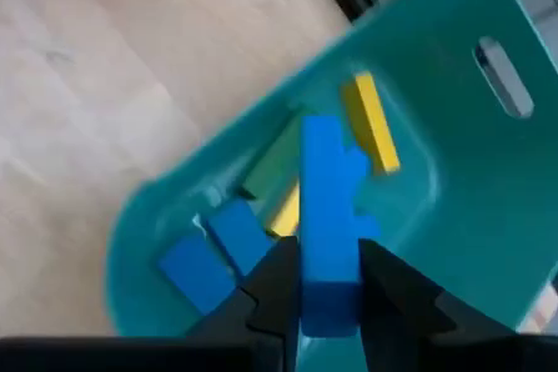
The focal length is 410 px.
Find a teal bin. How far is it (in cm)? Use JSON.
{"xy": [481, 206], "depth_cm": 31.4}
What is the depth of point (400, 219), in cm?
33.9
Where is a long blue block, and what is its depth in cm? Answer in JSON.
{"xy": [328, 232], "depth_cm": 9.7}
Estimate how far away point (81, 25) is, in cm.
25.3
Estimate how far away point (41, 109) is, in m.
0.241
